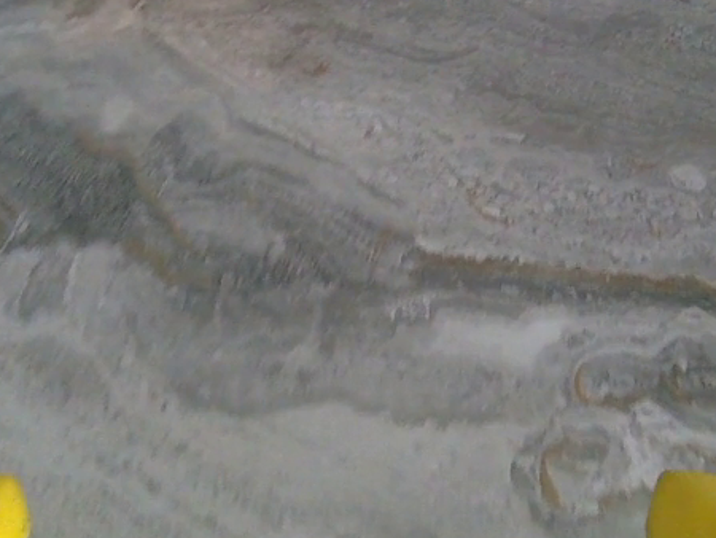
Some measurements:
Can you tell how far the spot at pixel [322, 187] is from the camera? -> approximately 18.6 centimetres
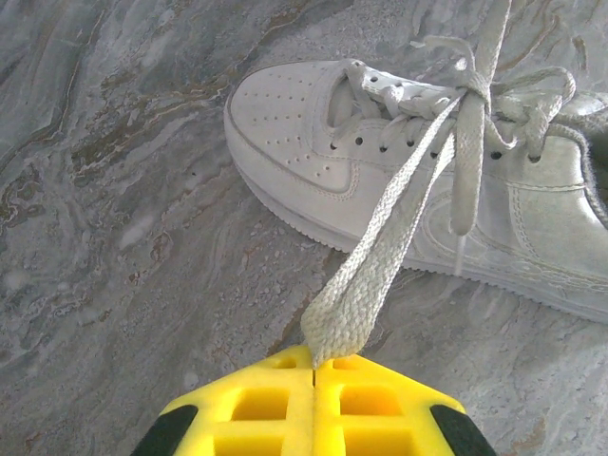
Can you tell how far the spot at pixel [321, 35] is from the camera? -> approximately 27.8 centimetres
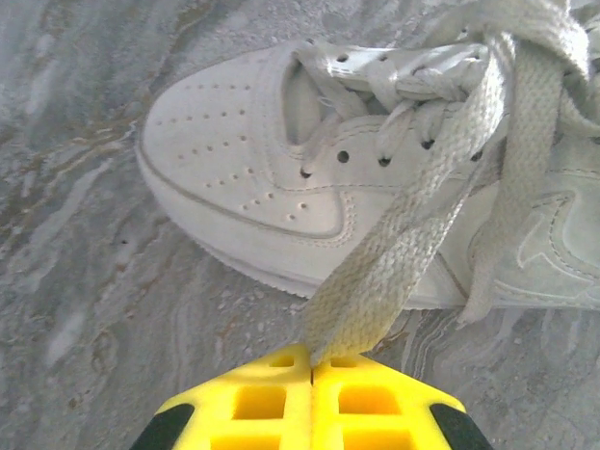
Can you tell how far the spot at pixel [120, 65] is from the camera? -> approximately 23.0 centimetres
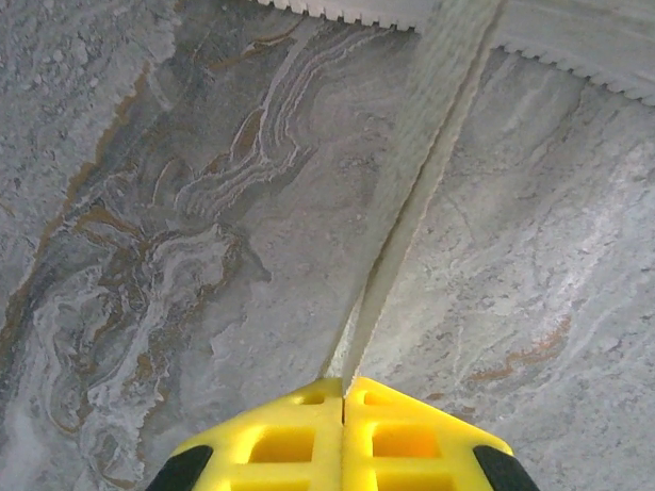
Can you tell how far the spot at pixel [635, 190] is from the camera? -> approximately 11.2 centimetres
